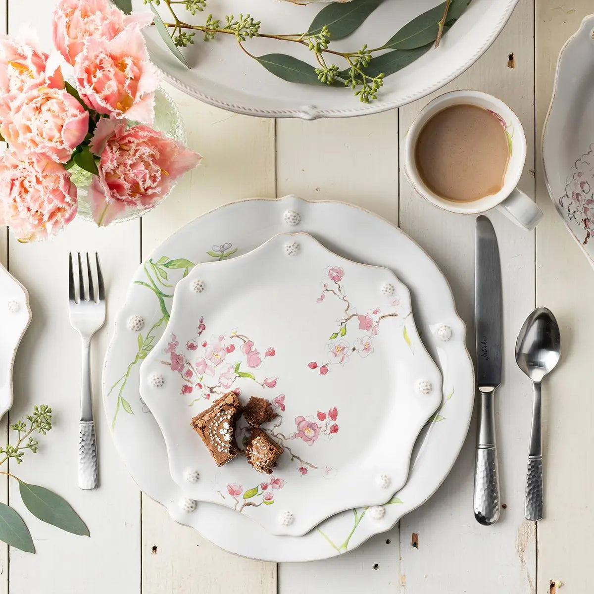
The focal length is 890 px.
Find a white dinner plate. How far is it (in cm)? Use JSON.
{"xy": [239, 240], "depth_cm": 67.4}
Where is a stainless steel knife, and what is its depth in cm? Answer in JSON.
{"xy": [487, 368], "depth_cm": 67.3}
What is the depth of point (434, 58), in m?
0.61
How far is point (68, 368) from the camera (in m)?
0.70
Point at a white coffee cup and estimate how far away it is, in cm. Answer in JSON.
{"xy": [513, 174], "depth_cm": 63.7}
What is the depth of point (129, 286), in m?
0.68
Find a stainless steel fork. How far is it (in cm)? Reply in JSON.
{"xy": [86, 327], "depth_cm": 69.0}
